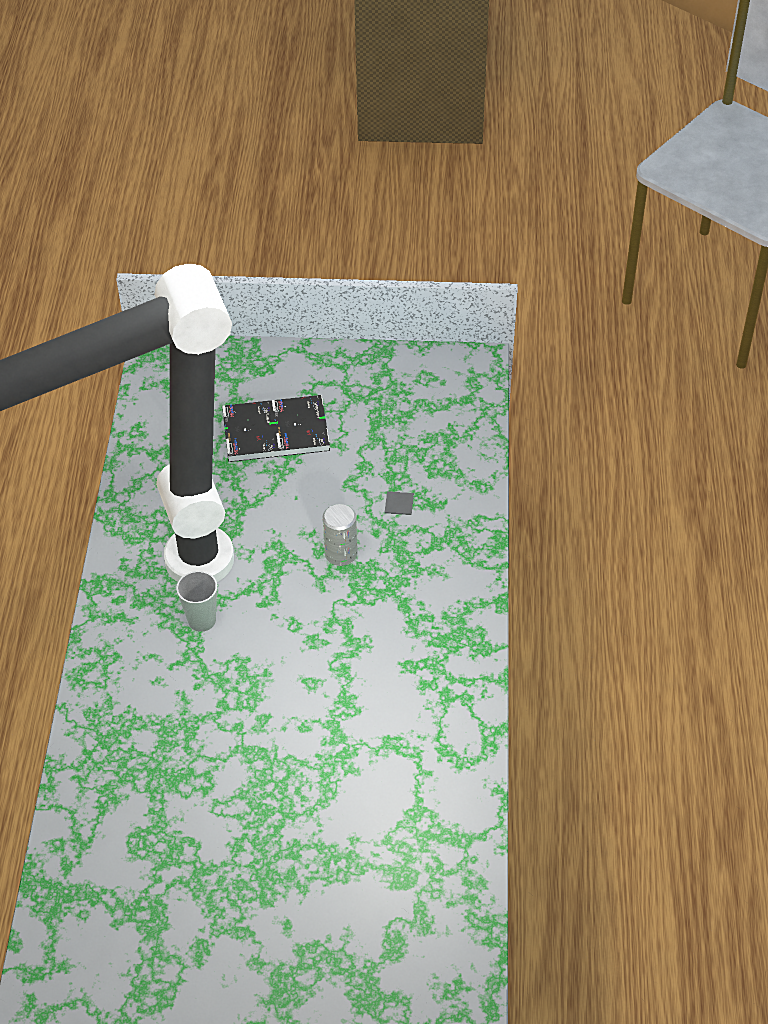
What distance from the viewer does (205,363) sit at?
9.852ft

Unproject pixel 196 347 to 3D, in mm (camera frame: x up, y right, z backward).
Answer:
(280, -320, -2940)

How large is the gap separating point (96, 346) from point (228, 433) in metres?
0.772

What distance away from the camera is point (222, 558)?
342.0cm

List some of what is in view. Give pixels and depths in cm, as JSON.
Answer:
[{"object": "tile", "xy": [399, 503], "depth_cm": 354.7}, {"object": "cup", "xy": [198, 599], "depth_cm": 335.9}]

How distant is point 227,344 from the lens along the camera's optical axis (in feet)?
12.635

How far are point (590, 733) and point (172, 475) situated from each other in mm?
1239

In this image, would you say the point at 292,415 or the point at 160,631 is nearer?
the point at 160,631

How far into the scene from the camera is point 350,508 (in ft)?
11.110

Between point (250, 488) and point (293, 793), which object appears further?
point (250, 488)

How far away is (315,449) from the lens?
3.638m

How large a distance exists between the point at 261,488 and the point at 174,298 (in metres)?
0.750

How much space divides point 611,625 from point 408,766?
1087 mm

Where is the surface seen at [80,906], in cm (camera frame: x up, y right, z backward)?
(-68.2, -52.5, -298.1)

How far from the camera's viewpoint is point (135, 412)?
3.722 m

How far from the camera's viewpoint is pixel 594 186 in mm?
5122

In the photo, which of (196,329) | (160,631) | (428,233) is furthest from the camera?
(428,233)

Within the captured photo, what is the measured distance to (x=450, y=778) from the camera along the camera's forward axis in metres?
3.136
